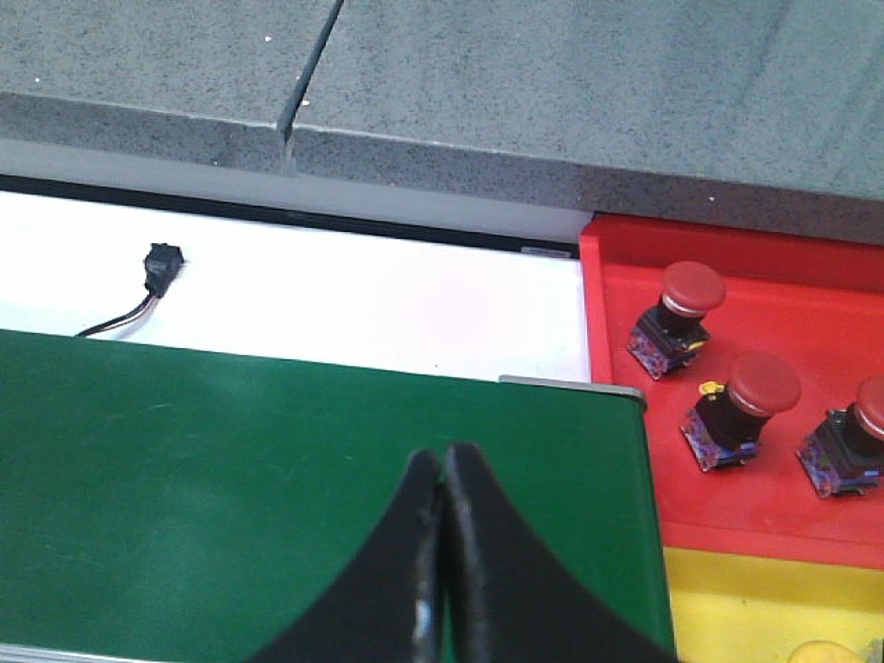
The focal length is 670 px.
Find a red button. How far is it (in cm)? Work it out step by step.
Position in the image: (763, 383)
Opposite edges: (764, 352), (764, 416)
Span in the image = 416 - 352 = 64 px
Real span ≈ 3.6 cm
Distance = focal length × real span / span in the image = 670 × 3.6 / 64 = 37.7 cm
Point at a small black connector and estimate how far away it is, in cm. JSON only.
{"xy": [163, 261], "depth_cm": 47.6}
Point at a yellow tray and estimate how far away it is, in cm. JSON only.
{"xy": [743, 608], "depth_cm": 35.6}
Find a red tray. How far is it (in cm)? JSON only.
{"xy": [805, 297], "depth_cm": 51.1}
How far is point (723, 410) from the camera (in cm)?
38.1
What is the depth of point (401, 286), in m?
0.50
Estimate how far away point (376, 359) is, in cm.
45.1
